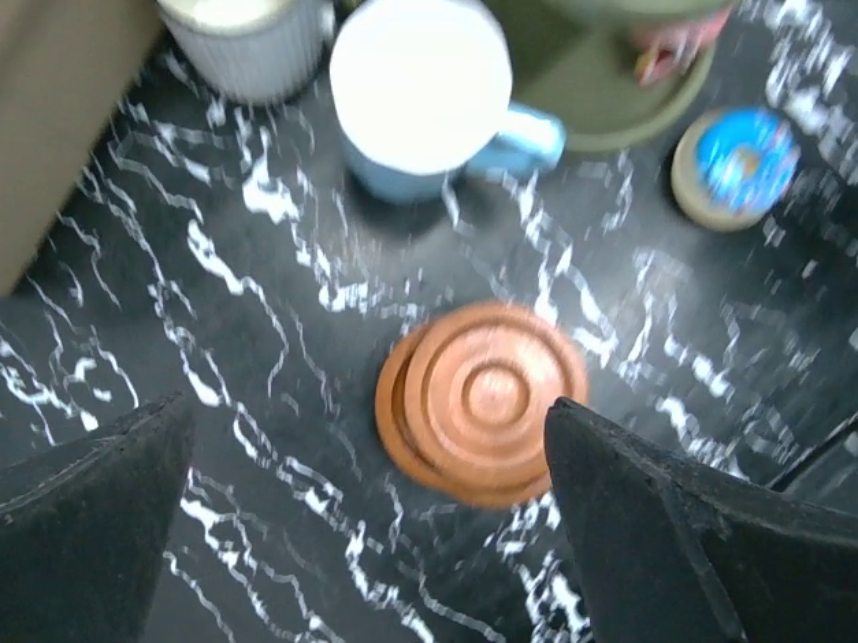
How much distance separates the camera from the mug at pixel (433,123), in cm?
About 27.0 cm.
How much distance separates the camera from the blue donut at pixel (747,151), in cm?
About 35.3 cm.
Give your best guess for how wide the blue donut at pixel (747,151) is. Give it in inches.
About 2.4 in.
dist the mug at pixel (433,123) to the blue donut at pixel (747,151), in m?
About 0.215 m.
